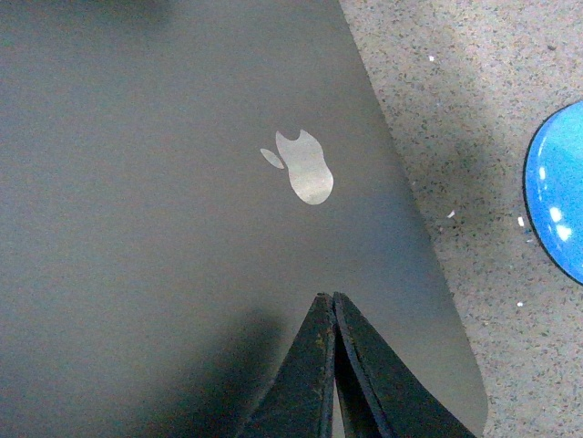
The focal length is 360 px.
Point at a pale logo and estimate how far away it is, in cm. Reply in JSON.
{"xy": [302, 154], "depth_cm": 20.7}
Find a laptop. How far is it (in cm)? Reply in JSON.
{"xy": [203, 177], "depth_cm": 18.8}
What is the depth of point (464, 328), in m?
0.215
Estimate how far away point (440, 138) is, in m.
0.236
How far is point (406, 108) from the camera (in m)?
0.235
